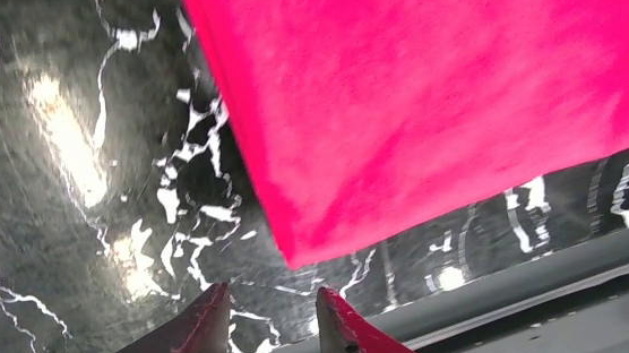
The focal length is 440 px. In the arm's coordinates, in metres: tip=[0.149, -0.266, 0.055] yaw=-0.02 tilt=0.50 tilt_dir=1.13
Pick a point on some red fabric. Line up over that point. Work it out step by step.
Red fabric: at (394, 97)
Spot straight below the gripper: (250, 245)
Error right in the image ≈ 0.052 m
Error up in the image ≈ 0.062 m
Image right, in the arm's axes = (cos(yaw), sin(yaw)) = (cos(-0.02), sin(-0.02)) = (1.000, -0.020)
Image up, in the arm's axes = (-sin(yaw), cos(yaw)) = (0.020, 1.000)
Move = error right × image right + error up × image up = 0.052 × (1.000, -0.020) + 0.062 × (0.020, 1.000) = (0.053, 0.061) m
Target = tip + move = (0.149, -0.266) + (0.053, 0.061) = (0.202, -0.205) m
Length of the move = √(0.053² + 0.061²) = 0.081 m
Lined up before the move (within 0.02 m)? 0.081 ≥ 0.02, so no
